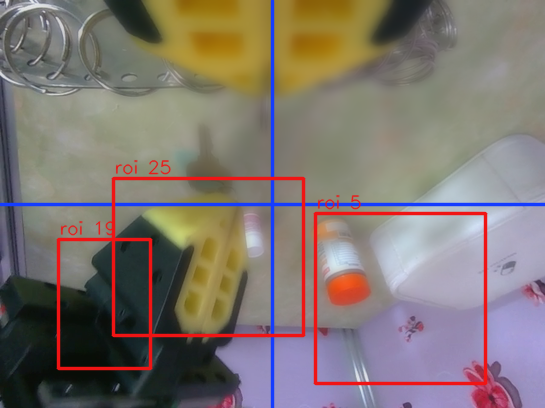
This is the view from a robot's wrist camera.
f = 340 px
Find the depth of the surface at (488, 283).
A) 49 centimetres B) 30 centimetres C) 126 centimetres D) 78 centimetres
A)
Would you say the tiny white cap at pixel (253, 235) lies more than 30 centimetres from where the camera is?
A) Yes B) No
A)
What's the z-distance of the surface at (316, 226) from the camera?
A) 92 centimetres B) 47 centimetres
B)
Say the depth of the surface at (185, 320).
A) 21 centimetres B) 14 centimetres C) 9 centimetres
B)
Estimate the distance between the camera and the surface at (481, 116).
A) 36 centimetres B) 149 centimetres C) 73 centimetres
A)
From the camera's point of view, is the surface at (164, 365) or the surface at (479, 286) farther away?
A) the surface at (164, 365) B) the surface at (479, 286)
B)
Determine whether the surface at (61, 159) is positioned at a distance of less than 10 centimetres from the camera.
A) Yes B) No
B)
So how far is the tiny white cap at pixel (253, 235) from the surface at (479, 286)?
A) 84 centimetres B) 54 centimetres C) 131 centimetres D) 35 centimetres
D)
